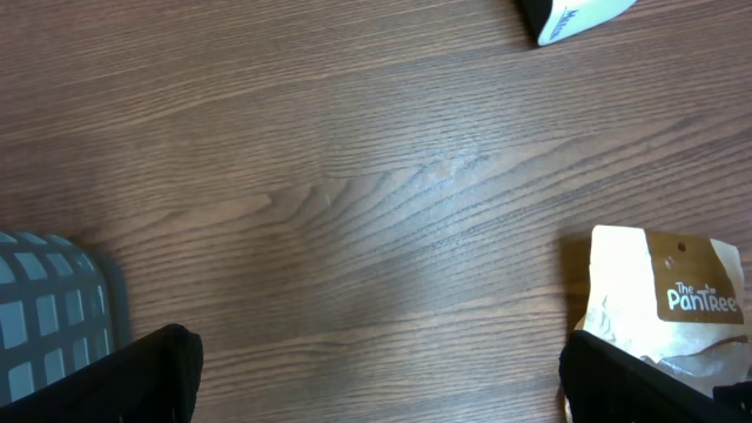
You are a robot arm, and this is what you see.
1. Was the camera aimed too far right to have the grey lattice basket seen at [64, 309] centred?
yes
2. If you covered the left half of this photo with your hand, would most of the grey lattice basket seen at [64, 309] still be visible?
no
